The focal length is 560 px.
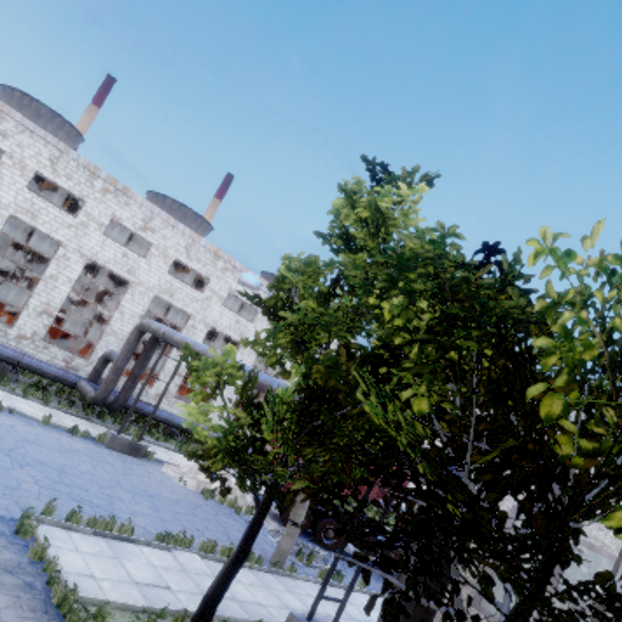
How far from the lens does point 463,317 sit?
648cm

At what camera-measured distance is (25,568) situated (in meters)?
10.2

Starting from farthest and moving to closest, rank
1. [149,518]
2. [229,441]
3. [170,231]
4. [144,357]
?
1. [170,231]
2. [144,357]
3. [149,518]
4. [229,441]

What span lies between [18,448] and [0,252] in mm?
32450

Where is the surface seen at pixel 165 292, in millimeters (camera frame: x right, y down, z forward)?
(-8884, -1088, 33348)

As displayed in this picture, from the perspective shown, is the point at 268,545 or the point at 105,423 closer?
the point at 268,545

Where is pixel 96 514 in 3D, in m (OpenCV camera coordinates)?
(-5.72, 5.43, 14.59)

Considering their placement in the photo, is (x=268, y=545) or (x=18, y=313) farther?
(x=18, y=313)

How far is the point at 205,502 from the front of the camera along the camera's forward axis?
21.6 m

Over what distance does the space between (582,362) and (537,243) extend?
91 centimetres

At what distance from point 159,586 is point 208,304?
79.6ft

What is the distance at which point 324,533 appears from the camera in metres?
24.1

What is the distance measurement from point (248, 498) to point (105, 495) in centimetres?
852

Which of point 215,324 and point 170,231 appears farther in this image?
point 215,324

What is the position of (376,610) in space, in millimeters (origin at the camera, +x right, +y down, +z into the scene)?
(2179, 10194, 19186)

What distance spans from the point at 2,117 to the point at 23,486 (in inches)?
787

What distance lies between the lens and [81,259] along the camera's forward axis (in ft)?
97.7

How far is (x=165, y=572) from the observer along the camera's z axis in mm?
13270

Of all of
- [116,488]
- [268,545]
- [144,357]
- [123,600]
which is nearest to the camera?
[123,600]

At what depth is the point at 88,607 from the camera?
10018 millimetres

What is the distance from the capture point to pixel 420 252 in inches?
214

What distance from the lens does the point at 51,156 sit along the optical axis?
2789cm

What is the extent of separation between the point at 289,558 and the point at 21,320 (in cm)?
1872
